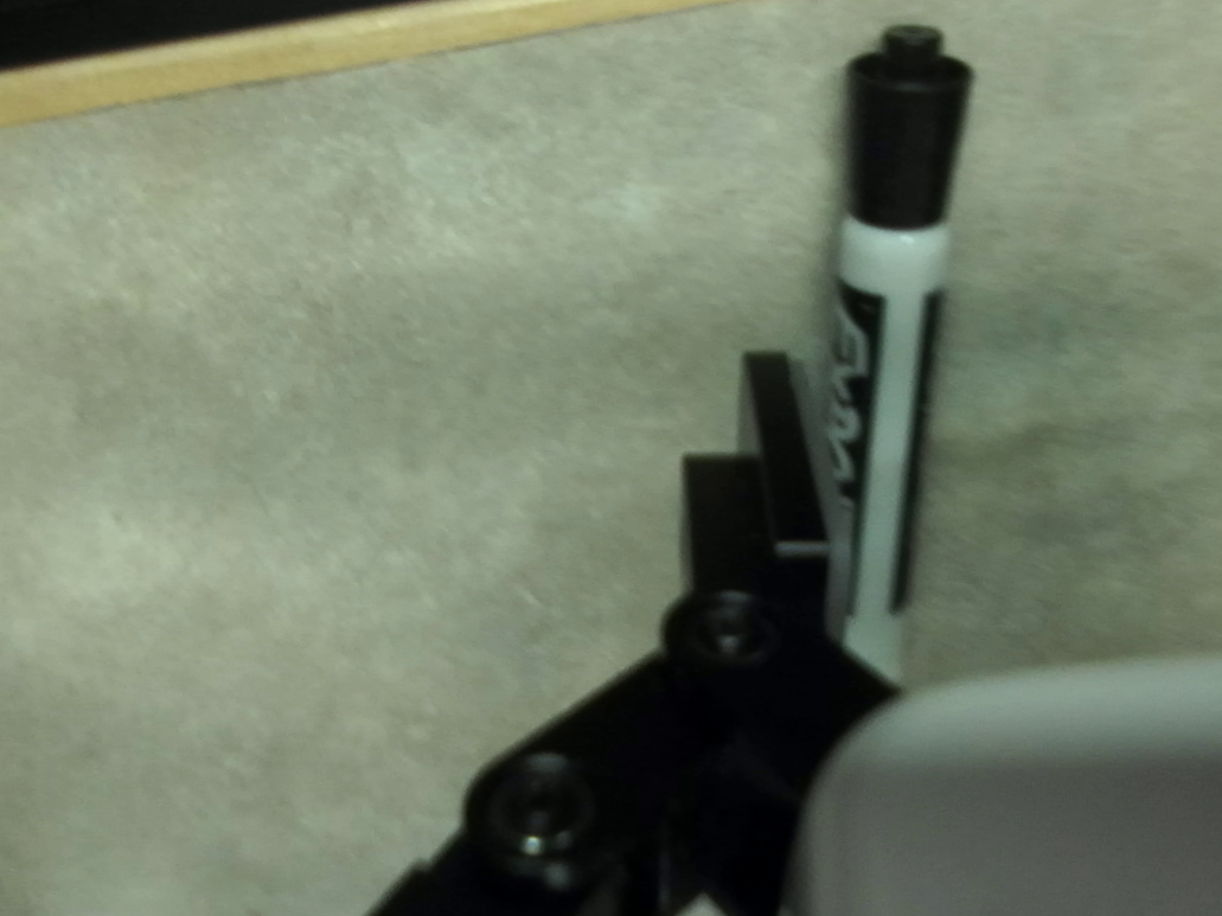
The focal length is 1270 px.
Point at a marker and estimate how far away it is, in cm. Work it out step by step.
Pixel: (910, 82)
Endpoints: (830, 344), (931, 356)
Apparent span = sqrt((931 - 830)**2 + (356 - 344)**2) = 102 px
Actual span ~ 1.6 cm
Distance from the camera = focal length * actual span / apparent span = 1270 * 1.6 / 102 = 19.9 cm
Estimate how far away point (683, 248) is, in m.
0.211
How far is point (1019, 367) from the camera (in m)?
0.222
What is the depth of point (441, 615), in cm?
24.9
